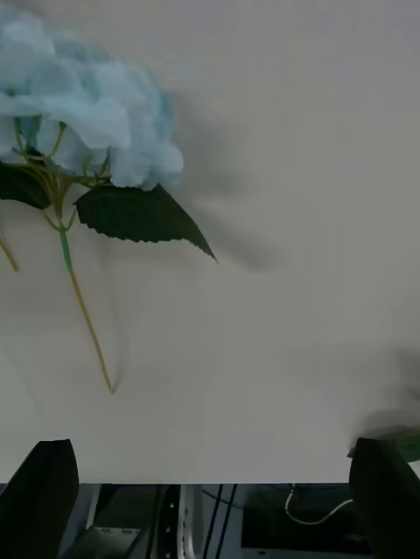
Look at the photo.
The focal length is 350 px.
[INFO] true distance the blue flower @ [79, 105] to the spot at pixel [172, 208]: 2.7 inches
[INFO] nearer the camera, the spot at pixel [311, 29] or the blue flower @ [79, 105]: The blue flower @ [79, 105]
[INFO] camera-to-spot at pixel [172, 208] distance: 7.7 inches
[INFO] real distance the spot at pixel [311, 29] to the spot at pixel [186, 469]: 15.1 inches
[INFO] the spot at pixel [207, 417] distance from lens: 12.6 inches
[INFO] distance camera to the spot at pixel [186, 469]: 14.0 inches
